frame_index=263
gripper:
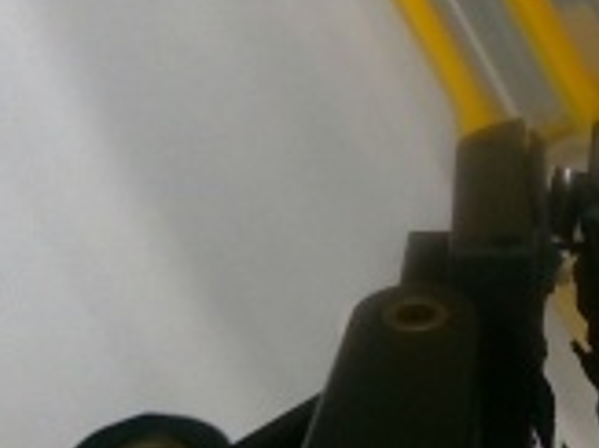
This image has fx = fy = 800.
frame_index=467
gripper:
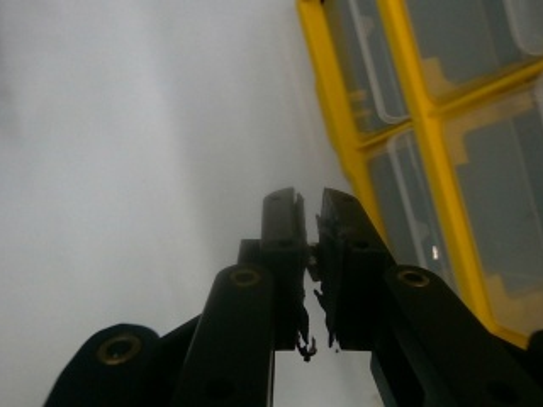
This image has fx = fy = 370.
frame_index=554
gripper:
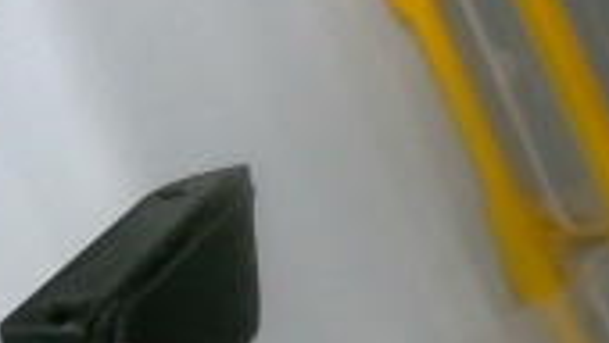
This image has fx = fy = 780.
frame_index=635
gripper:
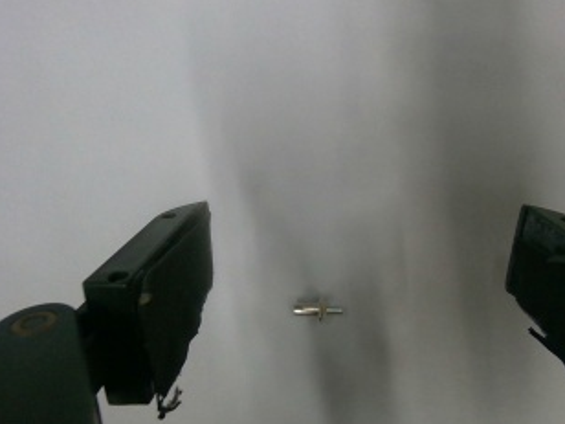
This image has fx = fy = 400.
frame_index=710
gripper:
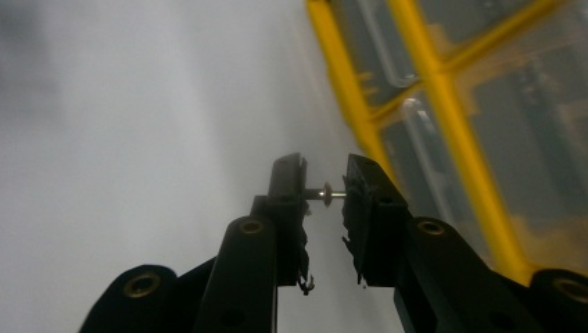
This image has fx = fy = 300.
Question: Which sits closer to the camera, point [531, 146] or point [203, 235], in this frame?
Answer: point [531, 146]

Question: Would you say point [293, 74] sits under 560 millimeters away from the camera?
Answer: yes

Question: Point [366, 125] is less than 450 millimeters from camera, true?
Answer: yes

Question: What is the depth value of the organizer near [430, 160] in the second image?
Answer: 199 millimeters

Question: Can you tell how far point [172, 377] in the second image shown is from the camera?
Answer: 63 millimeters

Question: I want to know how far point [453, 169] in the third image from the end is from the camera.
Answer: 332 millimeters

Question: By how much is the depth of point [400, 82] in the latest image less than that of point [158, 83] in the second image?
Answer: 94 millimeters

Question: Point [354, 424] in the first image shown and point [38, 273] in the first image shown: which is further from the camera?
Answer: point [38, 273] in the first image shown

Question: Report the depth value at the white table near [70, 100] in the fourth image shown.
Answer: 132 millimeters

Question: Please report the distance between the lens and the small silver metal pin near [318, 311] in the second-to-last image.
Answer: 146 millimeters

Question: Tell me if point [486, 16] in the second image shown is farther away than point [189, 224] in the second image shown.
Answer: no

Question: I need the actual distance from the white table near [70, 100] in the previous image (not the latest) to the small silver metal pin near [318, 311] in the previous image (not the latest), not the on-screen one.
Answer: 108 millimeters

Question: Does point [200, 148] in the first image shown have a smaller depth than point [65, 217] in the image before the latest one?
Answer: no

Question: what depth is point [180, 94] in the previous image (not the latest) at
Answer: 132 millimeters

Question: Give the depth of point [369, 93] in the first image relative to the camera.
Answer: 332 millimeters

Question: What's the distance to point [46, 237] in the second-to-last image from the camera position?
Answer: 141 millimeters

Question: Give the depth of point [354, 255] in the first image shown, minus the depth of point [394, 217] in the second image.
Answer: 61 millimeters

